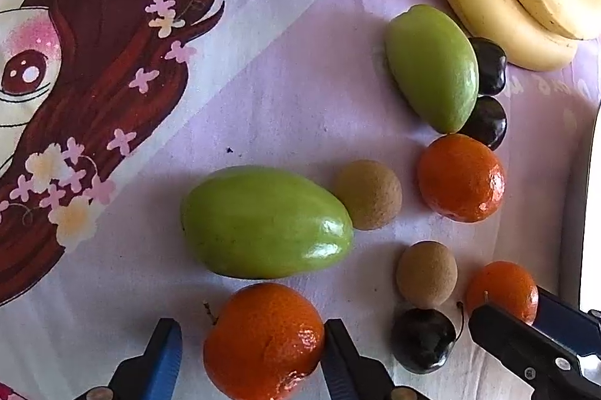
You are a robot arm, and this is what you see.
Trimming a strip off just one side edge, which side, right or left, would you crop to cut out the dark cherry at column 485, row 125 but keep the green fruit at column 256, row 223?
Answer:
Right
With a gradient filter shading the upper part of the frame, which of the tangerine at column 264, row 345 or the dark cherry at column 485, row 125 receives heavier shading?
Answer:
The dark cherry
Shove the tangerine at column 264, row 345 toward the dark cherry at column 485, row 125: does it go right or left in this picture?
Answer:
Right
